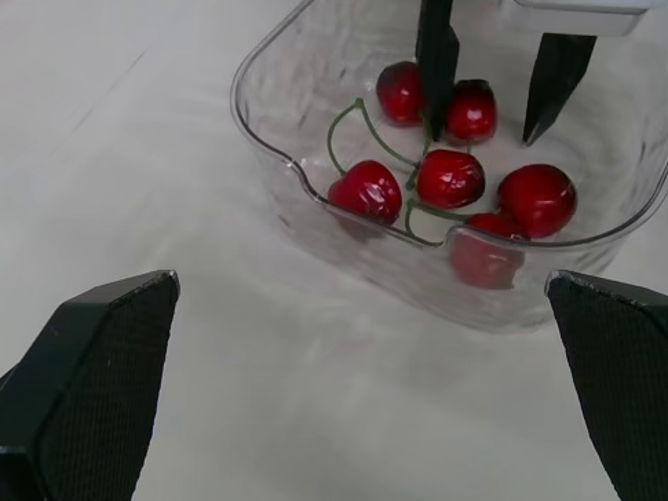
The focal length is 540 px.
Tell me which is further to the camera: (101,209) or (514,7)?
(101,209)

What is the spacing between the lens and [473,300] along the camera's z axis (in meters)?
0.22

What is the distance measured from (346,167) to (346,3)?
0.08 meters

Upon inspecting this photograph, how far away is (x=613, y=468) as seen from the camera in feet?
0.27

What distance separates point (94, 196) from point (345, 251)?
0.14m

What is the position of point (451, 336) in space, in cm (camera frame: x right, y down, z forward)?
(4.7, 3.5, 22.1)

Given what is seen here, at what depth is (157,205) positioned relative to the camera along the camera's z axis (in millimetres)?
269

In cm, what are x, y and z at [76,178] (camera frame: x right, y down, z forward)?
(-13.7, -3.8, 28.2)

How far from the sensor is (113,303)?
0.07m

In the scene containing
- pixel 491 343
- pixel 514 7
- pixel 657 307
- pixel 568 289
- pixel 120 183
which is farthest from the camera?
pixel 120 183

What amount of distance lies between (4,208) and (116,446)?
9.91 inches

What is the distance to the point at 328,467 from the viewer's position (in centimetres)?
19.6

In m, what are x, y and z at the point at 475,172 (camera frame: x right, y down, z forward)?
(0.063, -0.035, 0.244)

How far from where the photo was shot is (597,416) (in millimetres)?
86

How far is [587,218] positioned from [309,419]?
0.503 ft

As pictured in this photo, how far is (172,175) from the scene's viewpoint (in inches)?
10.96

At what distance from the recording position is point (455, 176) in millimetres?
242

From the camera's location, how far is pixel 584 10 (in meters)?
0.14

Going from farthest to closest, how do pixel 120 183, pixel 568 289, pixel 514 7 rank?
pixel 120 183 > pixel 514 7 > pixel 568 289

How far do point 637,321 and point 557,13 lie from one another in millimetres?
104

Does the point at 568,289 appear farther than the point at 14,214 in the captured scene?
No

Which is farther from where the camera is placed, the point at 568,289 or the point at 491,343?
the point at 491,343
